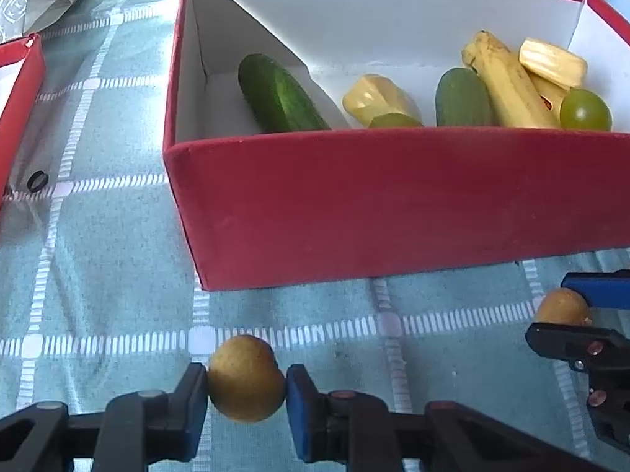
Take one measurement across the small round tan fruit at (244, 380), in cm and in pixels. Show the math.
Physical size: about 2.9 cm
Edge pixels: (225, 340), (263, 420)
Size in the image = sqrt((263 - 225)^2 + (420 - 340)^2) = 89 px
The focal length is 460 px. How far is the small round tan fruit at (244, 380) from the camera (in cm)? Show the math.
Distance = focal length * physical size / size in the image = 460 * 2.9 / 89 = 15.0 cm
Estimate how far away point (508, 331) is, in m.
0.20
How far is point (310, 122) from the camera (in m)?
0.24
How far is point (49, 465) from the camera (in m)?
0.08
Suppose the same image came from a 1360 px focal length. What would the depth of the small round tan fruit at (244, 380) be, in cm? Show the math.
Distance = focal length * physical size / size in the image = 1360 * 2.9 / 89 = 44.3 cm
